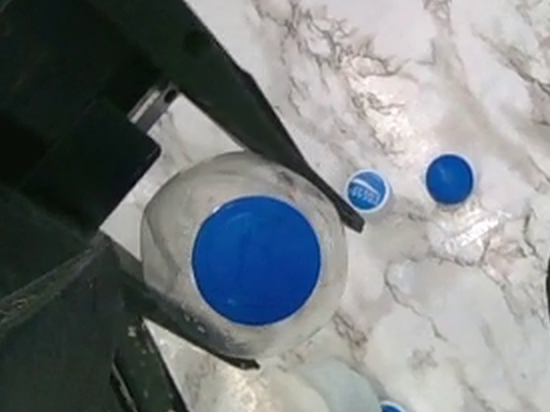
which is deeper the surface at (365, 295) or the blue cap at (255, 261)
surface at (365, 295)

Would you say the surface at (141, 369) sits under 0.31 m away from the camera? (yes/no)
no

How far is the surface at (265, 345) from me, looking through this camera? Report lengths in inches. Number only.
9.4

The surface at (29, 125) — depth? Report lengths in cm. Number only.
23.9

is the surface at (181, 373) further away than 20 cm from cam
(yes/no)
yes

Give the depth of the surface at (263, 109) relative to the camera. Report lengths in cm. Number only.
25.9

